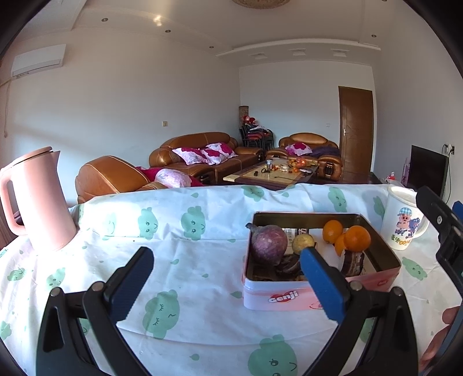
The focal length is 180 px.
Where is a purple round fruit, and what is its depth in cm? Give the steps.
Pixel: (269, 240)
Opposite edges: (250, 243), (287, 246)
Size in pixels = √((287 − 250)² + (246 − 243)²) = 37 px
Actual size ≈ 4.4 cm
Depth = focal length × actual size ÷ size in pixels = 180 × 4.4 ÷ 37 = 21.4 cm
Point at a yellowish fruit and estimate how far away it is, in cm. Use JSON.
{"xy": [304, 240], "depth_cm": 21.6}
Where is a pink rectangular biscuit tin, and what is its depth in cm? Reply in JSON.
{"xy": [264, 293], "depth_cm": 15.1}
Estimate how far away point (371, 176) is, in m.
3.160
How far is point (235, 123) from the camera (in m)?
4.255
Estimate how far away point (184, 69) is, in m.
2.630
